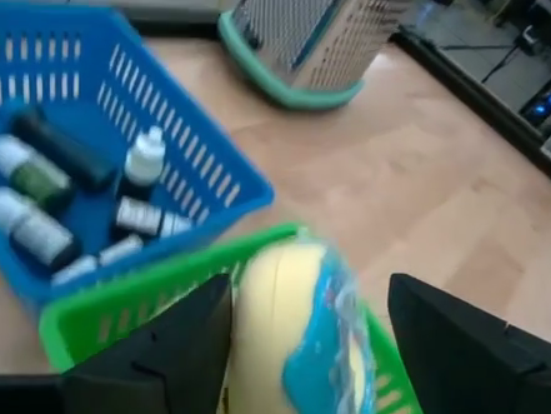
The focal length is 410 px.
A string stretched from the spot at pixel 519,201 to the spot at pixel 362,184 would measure 10 in.
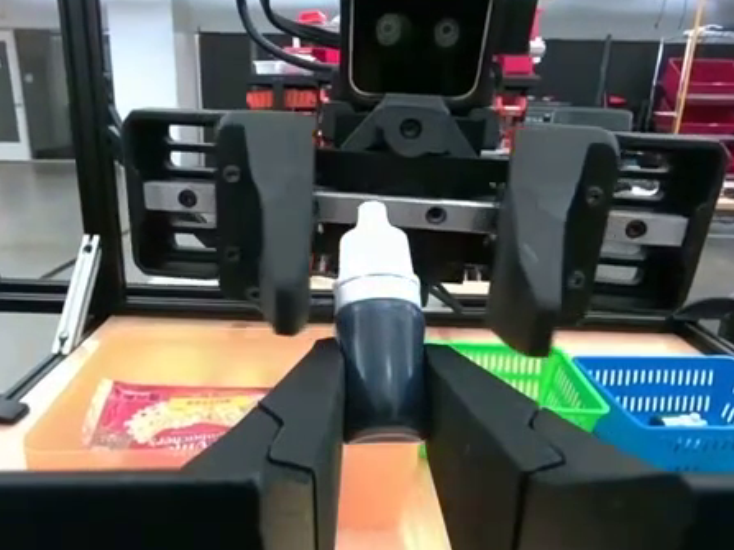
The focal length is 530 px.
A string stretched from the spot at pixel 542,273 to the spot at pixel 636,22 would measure 212 in.
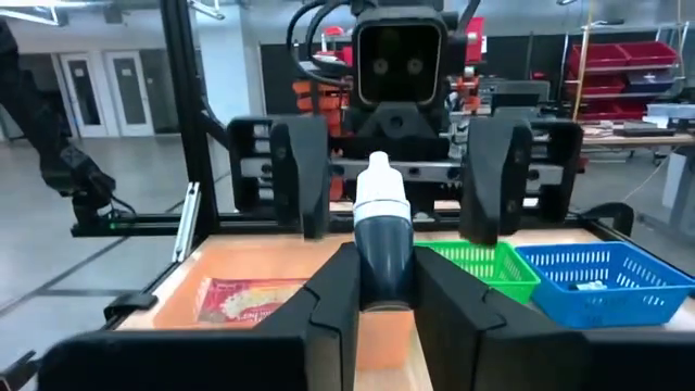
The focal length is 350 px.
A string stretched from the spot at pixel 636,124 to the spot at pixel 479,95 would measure 42 in.
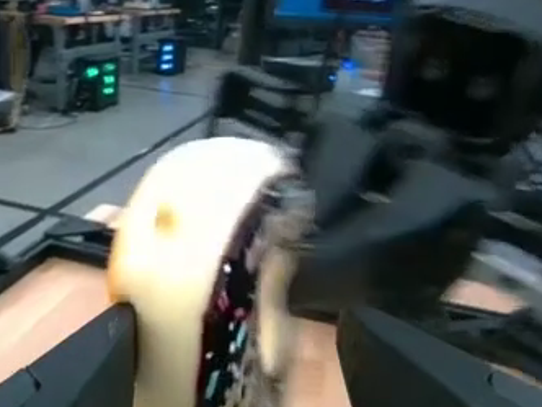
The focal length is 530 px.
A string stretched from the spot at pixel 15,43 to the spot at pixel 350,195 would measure 183 in.
